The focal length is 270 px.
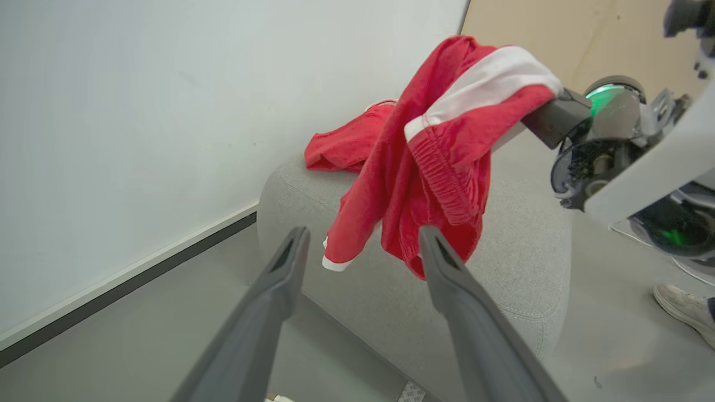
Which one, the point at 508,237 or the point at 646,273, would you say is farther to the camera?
the point at 646,273

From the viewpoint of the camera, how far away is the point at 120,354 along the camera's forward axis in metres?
0.523

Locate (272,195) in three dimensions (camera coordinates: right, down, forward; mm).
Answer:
(-157, -32, 502)

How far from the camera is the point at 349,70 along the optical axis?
36.11 inches

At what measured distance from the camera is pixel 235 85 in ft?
2.006

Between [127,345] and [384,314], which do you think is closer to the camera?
[384,314]

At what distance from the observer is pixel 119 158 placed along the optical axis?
0.488 metres

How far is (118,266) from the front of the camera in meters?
0.571

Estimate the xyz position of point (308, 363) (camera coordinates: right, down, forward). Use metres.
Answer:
(-0.104, 0.314, 0.562)

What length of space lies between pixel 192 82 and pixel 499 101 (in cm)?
59.9

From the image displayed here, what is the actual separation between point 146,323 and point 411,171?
2.284 feet

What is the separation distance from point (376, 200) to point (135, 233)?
621mm

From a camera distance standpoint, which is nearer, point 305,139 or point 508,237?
point 508,237

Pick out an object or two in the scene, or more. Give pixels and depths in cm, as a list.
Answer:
- hanging garment [441, 151]: 15.1 cm

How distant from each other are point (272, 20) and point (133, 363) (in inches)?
30.95

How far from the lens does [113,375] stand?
1.613ft

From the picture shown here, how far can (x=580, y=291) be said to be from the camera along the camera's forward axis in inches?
32.28

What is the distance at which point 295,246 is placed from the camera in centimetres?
9.3
